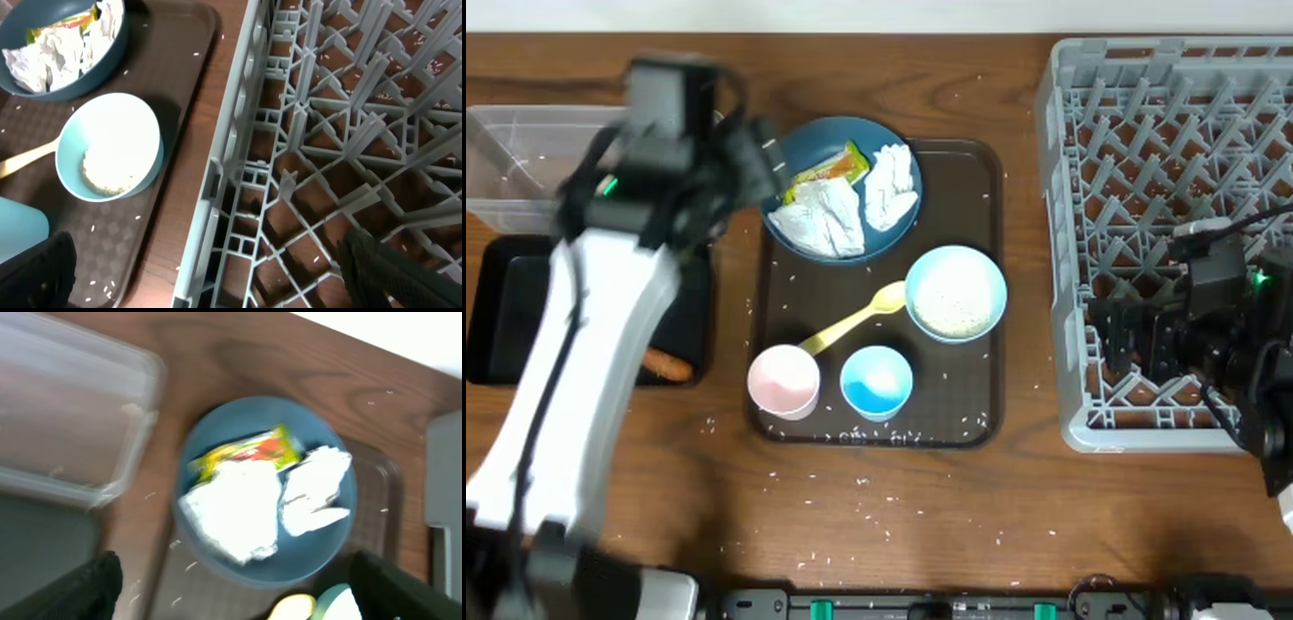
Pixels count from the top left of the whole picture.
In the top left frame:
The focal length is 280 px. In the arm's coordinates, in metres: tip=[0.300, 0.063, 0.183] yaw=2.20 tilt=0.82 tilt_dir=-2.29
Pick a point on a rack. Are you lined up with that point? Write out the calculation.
Rack: pixel (341, 128)
Where the gripper would land if lowered straight down: (245, 257)
Error right in the image ≈ 0.102 m
Error up in the image ≈ 0.123 m
Image right, in the arm's axes = (cos(yaw), sin(yaw)) = (cos(2.20), sin(2.20)) = (-0.589, 0.808)
Image up, in the arm's axes = (-sin(yaw), cos(yaw)) = (-0.808, -0.589)
Move = error right · image right + error up · image up = 0.102 · (-0.589, 0.808) + 0.123 · (-0.808, -0.589) = (-0.159, 0.010) m
New position = tip + move = (0.300, 0.063) + (-0.159, 0.010) = (0.141, 0.073) m
Distance to move = √((-0.159)² + 0.010²) = 0.159 m
Lined up (within 0.02 m)? 0.159 ≥ 0.02, so no
